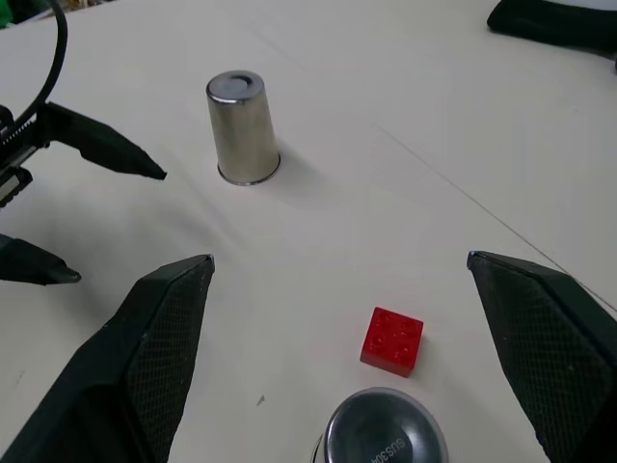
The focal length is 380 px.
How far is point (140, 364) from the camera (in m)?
0.061
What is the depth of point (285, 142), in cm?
36.2
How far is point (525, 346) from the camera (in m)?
0.076
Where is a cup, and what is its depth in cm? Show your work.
Pixel: (385, 432)
Edges: (328, 425), (438, 425)
Size in the image = 438 - 328 = 110 px
True size ≈ 4.4 cm
Depth = focal length * true size / size in the image = 380 * 4.4 / 110 = 15.2 cm
